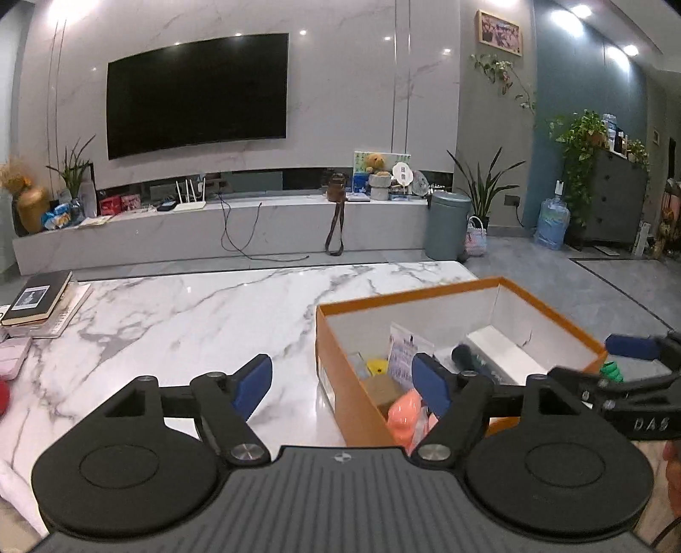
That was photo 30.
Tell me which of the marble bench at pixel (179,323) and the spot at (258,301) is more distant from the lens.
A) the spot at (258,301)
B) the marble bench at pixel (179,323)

A)

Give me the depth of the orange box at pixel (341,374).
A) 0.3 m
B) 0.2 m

A)

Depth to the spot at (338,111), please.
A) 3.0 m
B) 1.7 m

B)

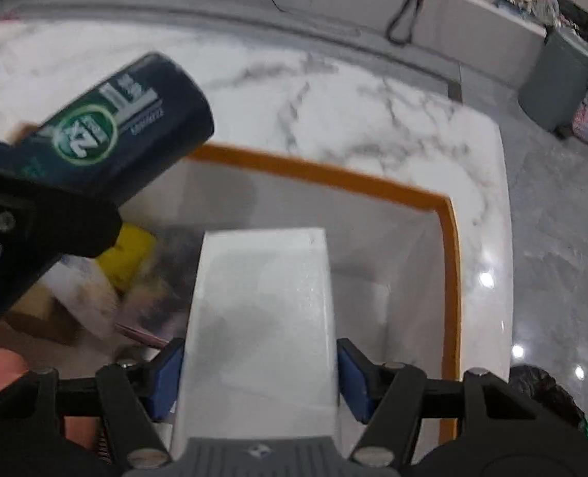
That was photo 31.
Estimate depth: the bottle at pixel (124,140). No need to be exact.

0.1 m.

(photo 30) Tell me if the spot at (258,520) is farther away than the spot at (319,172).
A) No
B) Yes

A)

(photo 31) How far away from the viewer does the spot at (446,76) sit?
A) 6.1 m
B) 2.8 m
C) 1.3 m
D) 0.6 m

C)

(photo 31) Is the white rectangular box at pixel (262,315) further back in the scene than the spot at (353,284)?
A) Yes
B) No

B)

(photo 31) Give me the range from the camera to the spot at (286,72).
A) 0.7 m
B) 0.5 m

B)

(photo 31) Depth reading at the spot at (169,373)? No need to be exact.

0.1 m.

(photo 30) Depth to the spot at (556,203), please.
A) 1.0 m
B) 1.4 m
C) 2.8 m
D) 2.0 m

D)

